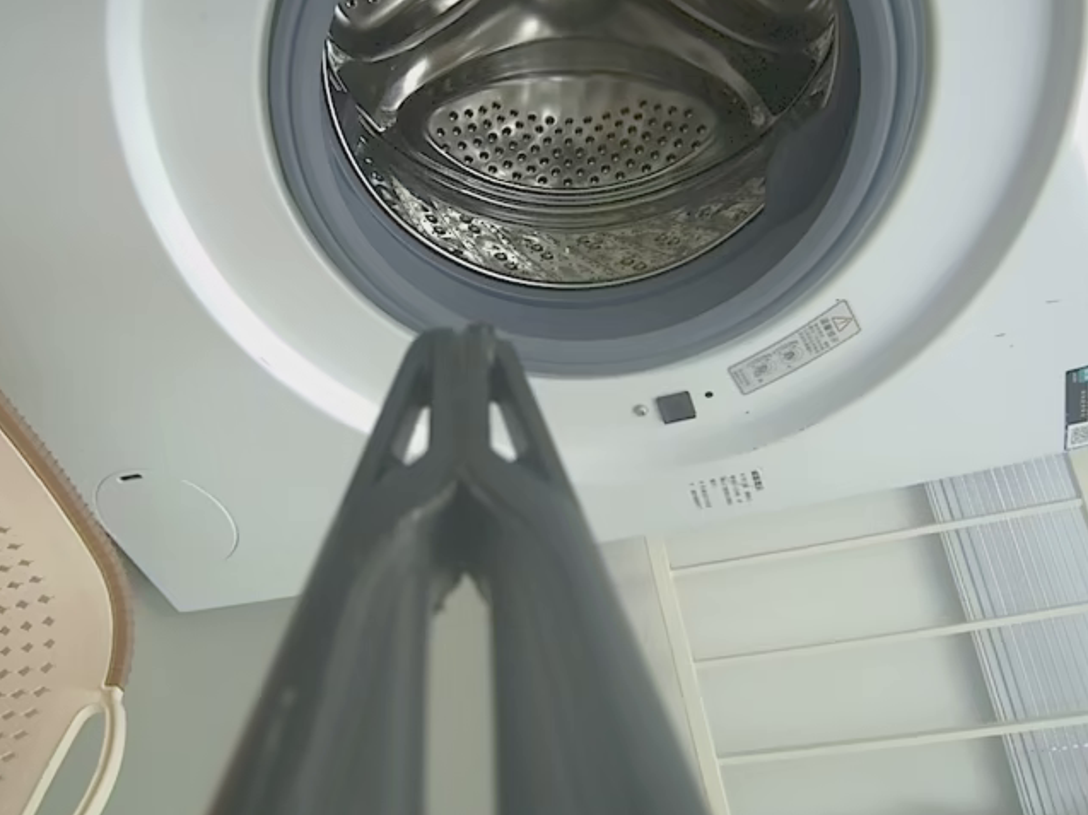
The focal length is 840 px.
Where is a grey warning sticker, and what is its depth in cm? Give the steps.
Location: (832, 330)
Edge pixels: (736, 386), (852, 315)
Span in the image = √((852 − 736)² + (386 − 315)²) = 136 px
Actual span ≈ 8.3 cm
Depth = focal length × actual span ÷ span in the image = 840 × 8.3 ÷ 136 = 51.3 cm
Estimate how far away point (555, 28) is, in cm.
80.2
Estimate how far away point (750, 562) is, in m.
2.040
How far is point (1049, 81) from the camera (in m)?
0.404
